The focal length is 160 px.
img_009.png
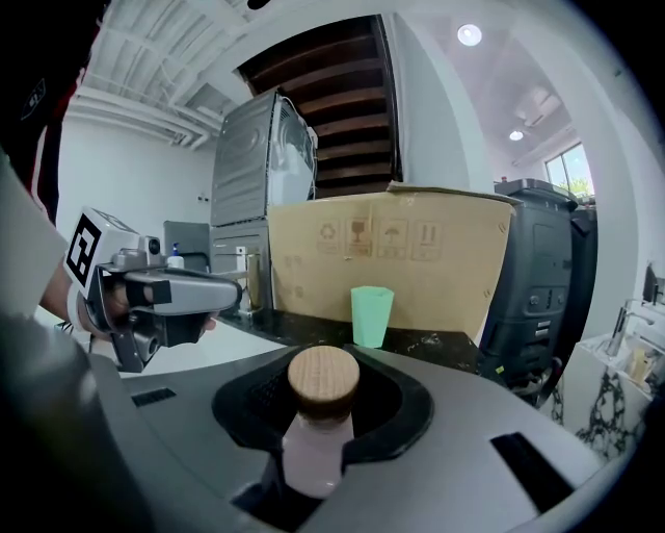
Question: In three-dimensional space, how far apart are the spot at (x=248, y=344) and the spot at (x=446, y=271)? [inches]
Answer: 15.4 inches.

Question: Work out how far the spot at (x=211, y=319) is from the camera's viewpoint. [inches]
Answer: 5.6 inches.

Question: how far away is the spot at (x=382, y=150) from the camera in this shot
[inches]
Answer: 57.0 inches.

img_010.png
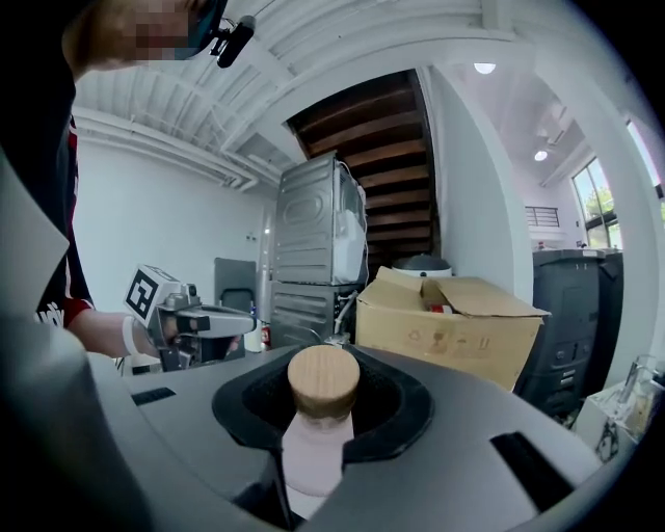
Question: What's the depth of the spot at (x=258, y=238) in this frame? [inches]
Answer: 100.6 inches.

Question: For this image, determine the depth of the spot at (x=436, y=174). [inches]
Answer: 60.9 inches.

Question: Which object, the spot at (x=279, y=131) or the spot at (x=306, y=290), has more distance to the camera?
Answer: The spot at (x=279, y=131).

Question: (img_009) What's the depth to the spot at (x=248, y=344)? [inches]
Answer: 10.6 inches.

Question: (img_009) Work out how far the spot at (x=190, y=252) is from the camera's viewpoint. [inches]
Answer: 64.0 inches.

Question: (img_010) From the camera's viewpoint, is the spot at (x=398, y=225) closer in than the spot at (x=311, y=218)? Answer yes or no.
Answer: No.

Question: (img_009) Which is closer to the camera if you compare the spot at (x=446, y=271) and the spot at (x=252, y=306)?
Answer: The spot at (x=446, y=271).

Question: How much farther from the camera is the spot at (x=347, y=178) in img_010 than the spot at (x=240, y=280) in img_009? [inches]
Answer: 26.5 inches.

